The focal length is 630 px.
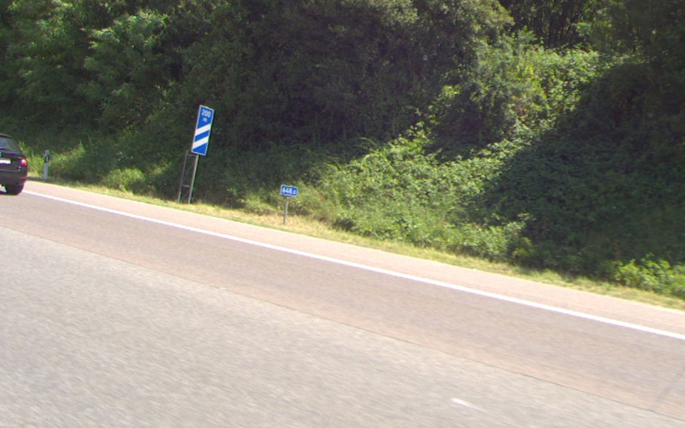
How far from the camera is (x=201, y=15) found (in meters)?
29.0

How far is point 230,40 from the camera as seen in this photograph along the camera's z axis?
26.6 metres

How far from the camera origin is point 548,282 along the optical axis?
39.8ft

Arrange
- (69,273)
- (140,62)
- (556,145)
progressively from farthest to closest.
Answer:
(140,62)
(556,145)
(69,273)

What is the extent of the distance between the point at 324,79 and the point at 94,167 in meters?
9.57

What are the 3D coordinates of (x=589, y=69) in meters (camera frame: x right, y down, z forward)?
(8.63, -4.87, 21.13)

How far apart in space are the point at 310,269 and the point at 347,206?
965 centimetres

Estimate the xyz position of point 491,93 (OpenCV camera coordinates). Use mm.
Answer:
(4763, -3704, 19571)

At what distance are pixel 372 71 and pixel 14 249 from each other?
16.4 meters

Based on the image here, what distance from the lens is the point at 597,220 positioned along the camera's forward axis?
50.5ft

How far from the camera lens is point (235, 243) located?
12327mm

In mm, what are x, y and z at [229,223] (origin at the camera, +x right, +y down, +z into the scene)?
(-2810, 224, 16400)

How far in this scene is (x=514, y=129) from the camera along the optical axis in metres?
19.8

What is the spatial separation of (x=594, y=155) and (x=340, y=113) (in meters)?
9.77

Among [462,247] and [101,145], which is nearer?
[462,247]

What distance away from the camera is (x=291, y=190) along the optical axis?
18139 mm

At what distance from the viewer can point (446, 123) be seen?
848 inches

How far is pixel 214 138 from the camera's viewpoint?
1035 inches

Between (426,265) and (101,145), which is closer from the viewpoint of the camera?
(426,265)

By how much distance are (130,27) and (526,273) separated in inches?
854

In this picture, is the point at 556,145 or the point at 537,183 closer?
the point at 537,183

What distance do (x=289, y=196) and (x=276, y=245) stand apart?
5.50 meters

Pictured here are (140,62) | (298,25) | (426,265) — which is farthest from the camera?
(140,62)
